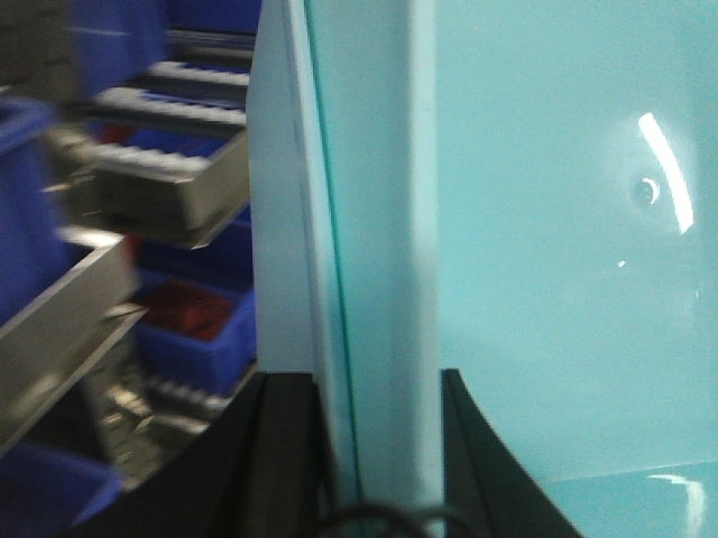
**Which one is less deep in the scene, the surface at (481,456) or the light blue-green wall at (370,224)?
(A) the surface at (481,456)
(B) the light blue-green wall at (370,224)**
A

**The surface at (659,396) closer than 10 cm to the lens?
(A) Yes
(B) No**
B

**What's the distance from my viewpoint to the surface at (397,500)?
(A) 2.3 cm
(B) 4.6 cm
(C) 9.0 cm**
C

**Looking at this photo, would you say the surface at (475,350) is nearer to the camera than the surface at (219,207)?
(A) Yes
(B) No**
A

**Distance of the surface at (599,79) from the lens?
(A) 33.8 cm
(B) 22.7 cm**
B

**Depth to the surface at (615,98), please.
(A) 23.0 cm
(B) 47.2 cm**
A

